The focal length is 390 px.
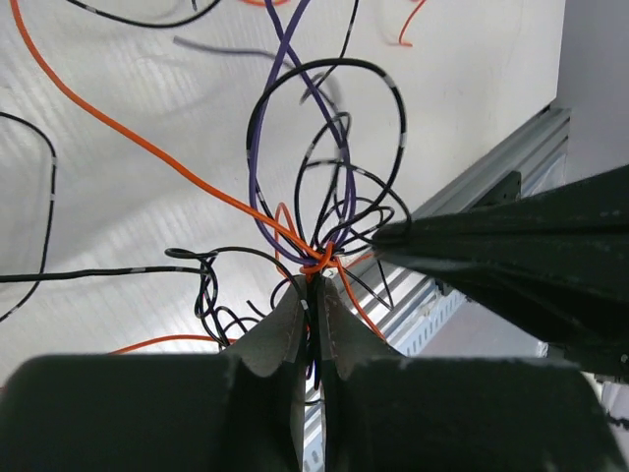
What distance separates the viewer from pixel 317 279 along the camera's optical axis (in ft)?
0.447

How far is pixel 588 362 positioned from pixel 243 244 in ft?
0.573

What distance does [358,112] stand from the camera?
0.272 m

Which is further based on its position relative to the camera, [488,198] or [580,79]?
[580,79]

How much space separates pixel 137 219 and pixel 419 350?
1.131ft

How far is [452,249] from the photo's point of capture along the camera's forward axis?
0.127m

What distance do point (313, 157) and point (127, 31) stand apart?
12.2 cm

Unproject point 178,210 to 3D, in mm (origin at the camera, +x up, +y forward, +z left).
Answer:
(16, 197, 71)

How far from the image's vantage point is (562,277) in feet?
0.357

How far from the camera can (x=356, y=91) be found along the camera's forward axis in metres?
0.265

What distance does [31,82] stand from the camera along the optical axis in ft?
0.475

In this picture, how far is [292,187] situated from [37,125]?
13.4 centimetres

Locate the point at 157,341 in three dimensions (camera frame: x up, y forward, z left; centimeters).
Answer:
(-5.4, 20.7, 8.6)

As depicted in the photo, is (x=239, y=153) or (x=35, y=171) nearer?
(x=35, y=171)

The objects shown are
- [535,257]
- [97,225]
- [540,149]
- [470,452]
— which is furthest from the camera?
[540,149]

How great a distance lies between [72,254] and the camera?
16.8cm

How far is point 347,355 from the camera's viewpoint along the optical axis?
0.077m
